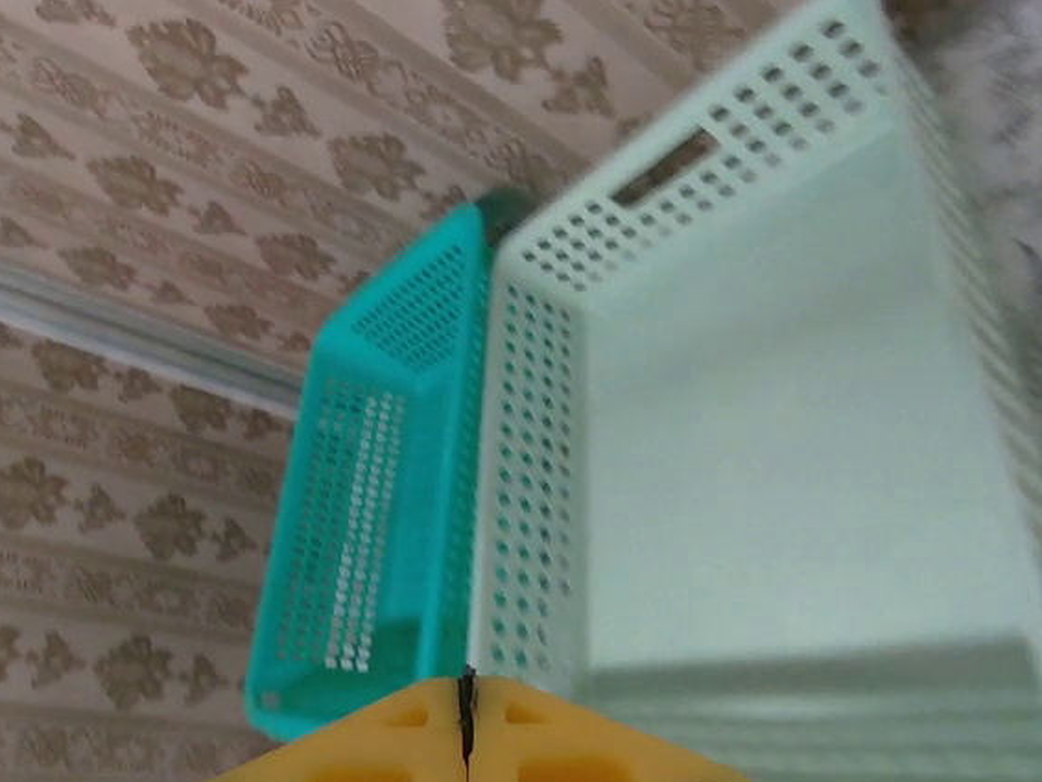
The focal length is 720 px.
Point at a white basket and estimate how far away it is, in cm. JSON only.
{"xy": [757, 535], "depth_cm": 35.2}
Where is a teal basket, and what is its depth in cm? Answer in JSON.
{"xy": [367, 585], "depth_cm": 62.5}
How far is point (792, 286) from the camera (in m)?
0.376
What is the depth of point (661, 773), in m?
0.066
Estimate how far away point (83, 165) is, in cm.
53.8
